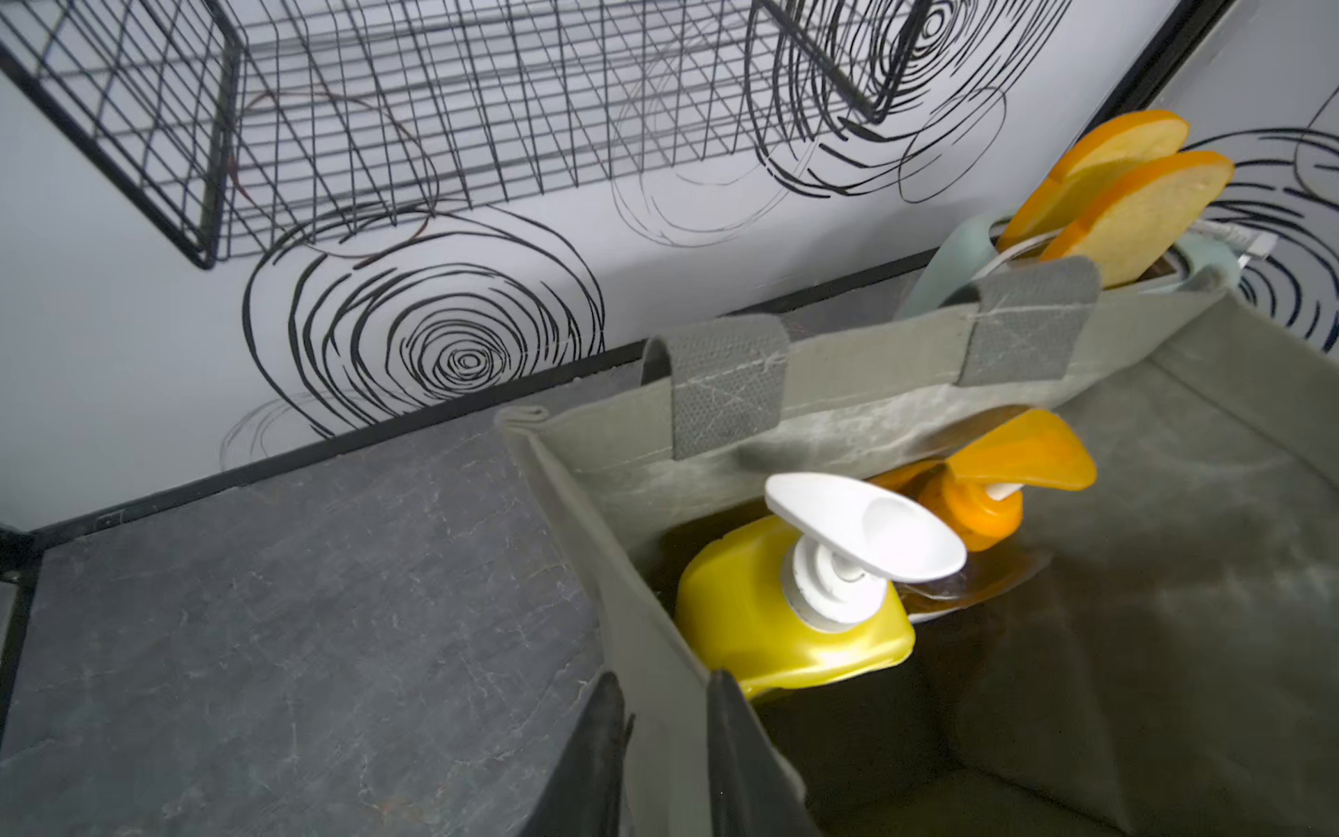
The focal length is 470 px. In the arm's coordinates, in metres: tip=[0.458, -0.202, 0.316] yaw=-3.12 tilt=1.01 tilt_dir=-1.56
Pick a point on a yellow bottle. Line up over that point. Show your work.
Yellow bottle: at (788, 612)
Where the gripper would land: (663, 695)
Offset right in the picture ~ 0.051 m
Offset up in the picture ~ 0.030 m
Picture right, in the arm's axes = (cos(yaw), sin(yaw)) = (cos(-3.12), sin(-3.12)) = (-1.000, -0.022)
Picture up, in the arm's axes = (-sin(yaw), cos(yaw)) = (0.022, -1.000)
Move = offset right * picture right + offset up * picture up = 0.051 * (-1.000, -0.022) + 0.030 * (0.022, -1.000) = (-0.050, -0.031) m
Target = tip + move = (0.458, -0.202) + (-0.050, -0.031) = (0.408, -0.233) m
Distance to move = sqrt((-0.050)**2 + (-0.031)**2) = 0.059 m
Lined up already (within 0.02 m)? 0.059 >= 0.02, so no
